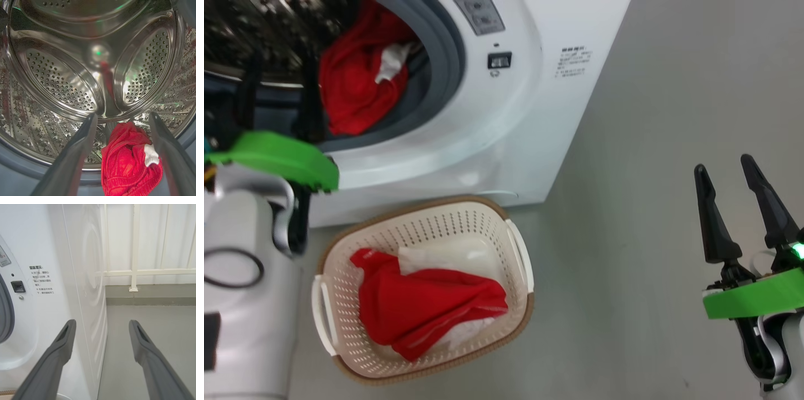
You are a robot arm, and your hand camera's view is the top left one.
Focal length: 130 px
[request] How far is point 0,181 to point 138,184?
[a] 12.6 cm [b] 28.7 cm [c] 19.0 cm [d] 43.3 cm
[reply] c
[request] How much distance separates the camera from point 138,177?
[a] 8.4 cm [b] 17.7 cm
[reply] b
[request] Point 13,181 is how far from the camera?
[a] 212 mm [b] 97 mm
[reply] a
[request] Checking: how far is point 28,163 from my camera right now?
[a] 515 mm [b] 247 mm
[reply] b
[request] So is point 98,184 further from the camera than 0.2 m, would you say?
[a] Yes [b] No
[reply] a
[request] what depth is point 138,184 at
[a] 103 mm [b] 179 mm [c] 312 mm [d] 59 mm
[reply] b
